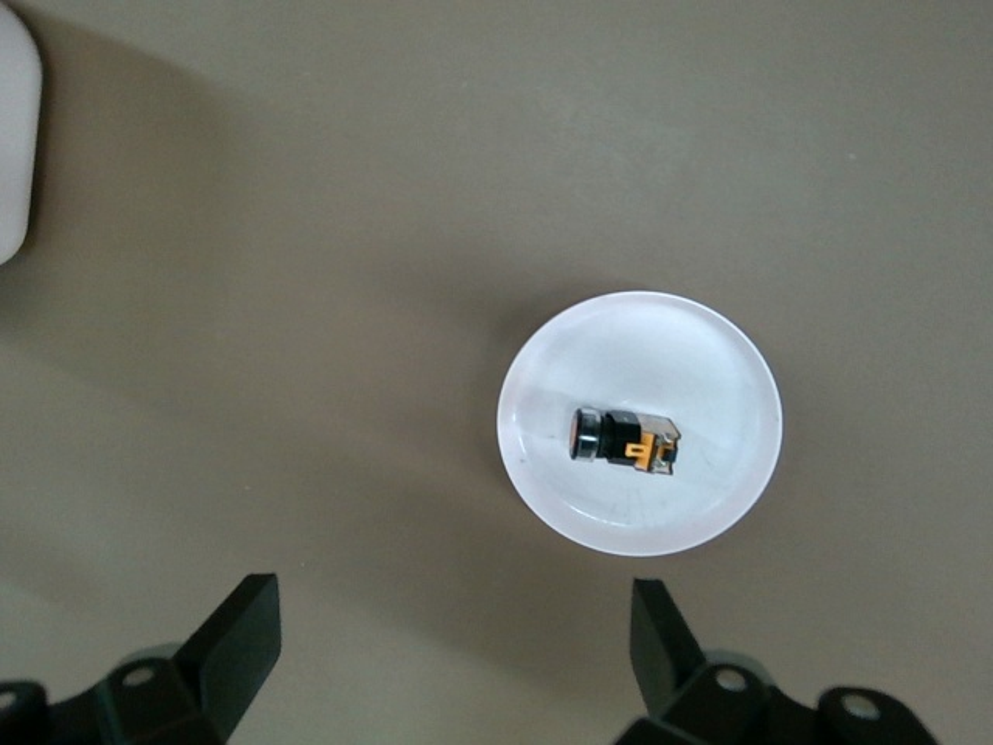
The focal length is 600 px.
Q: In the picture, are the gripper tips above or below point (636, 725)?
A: The gripper tips appear above point (636, 725) in the picture.
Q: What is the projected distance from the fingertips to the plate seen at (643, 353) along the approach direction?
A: It's 24.0 cm.
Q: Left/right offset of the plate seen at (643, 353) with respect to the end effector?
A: For the plate seen at (643, 353): 10.8 cm to the right.
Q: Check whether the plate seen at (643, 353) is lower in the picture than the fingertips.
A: No.
